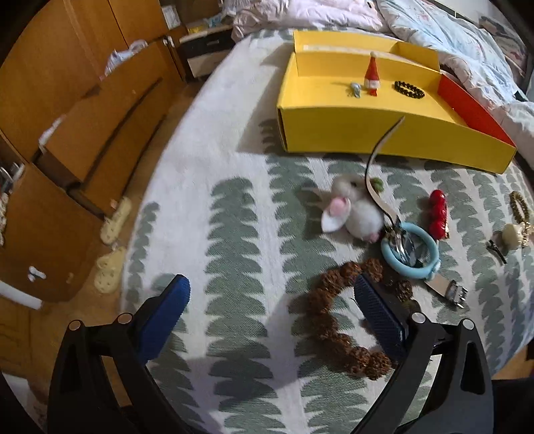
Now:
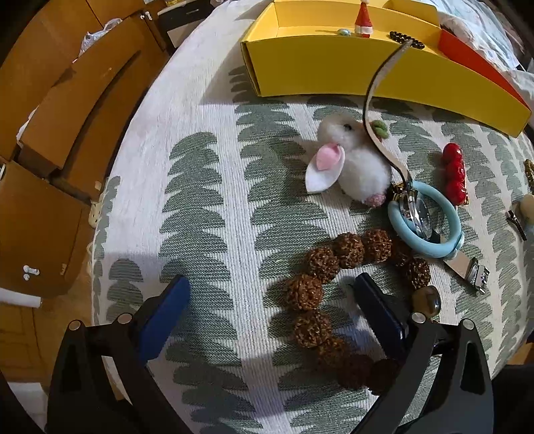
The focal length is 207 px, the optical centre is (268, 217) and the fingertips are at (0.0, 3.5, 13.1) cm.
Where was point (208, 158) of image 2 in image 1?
[245, 199]
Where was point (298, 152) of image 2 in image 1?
[316, 200]
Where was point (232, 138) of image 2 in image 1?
[265, 185]
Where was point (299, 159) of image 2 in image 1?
[316, 205]
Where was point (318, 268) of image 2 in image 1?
[329, 285]
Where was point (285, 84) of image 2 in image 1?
[307, 143]
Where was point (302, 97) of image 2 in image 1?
[319, 153]
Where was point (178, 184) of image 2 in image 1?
[221, 218]
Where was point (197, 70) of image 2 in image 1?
[230, 117]
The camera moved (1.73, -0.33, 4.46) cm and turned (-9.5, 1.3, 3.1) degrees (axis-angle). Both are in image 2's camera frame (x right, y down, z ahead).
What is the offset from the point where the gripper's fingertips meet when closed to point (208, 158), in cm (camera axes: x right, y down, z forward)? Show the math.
Match in image 1: (245, 199)
Lens distortion: too large to triangulate
Depth by eye ~ 14.4 cm
Right of the camera ~ -4.5 cm
Down from the camera ~ -4.4 cm
From the fingertips = (right, down, depth) - fingertips = (-4.5, -4.4, 14.4) - (0.0, 3.5, 13.1) = (-4.5, -7.9, 1.3) cm
Between the fingers? no
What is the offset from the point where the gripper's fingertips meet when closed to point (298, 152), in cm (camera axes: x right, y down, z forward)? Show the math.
Match in image 1: (316, 200)
Lens distortion: small
Corrected for the turn = (316, 200) rotated by (9.5, -1.3, -3.1) degrees = (310, 162)
Disparity in x = 310 - 298 = 12 px
Pixels from centre = 310 - 268 = 42 px
Depth = (focal length * move right - pixels from centre * move ahead) / disparity = (207 * 1.73 - 42 * 4.46) / 12 = (358.11 - 187.32) / 12 = 170.79 / 12 = 14.2 cm
Right of the camera ~ 2.2 cm
Down from the camera ~ -4.7 cm
From the fingertips = (right, down, depth) - fingertips = (2.2, -4.7, 14.2) - (0.0, 3.5, 13.1) = (2.2, -8.2, 1.1) cm
Between the fingers? no
